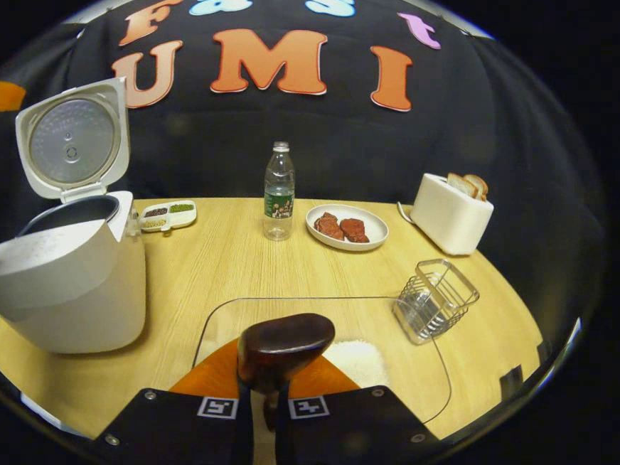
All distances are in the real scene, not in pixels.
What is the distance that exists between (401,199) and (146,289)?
3.020ft

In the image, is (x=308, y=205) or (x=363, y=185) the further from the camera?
(x=363, y=185)

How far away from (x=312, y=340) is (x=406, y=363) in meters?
0.284

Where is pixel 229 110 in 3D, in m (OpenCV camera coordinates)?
(-0.238, -0.455, 0.606)

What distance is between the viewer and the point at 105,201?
263 millimetres

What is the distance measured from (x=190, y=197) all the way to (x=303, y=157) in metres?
0.458

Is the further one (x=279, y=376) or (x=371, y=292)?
(x=371, y=292)

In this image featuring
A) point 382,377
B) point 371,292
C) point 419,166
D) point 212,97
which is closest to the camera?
point 382,377

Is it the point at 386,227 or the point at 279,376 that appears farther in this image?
the point at 386,227

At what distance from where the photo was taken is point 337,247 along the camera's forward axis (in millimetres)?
497

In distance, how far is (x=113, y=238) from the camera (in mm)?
157

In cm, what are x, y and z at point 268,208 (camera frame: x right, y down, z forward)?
(-8.7, -5.7, 47.2)

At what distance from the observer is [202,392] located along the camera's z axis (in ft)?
0.207

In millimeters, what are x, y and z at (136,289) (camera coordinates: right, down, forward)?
(-203, 78, 206)

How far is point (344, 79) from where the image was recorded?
1.951 feet

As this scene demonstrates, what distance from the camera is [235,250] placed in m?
0.461

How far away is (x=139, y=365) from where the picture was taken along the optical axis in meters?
0.181

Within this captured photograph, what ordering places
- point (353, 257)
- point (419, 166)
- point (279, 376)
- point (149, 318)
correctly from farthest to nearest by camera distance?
point (419, 166) > point (353, 257) > point (149, 318) > point (279, 376)

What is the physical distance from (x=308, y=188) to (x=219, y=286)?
0.563 meters

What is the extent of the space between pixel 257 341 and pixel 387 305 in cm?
34.4

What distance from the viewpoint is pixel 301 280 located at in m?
0.400

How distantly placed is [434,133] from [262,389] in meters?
0.999

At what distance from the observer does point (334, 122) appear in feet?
2.242
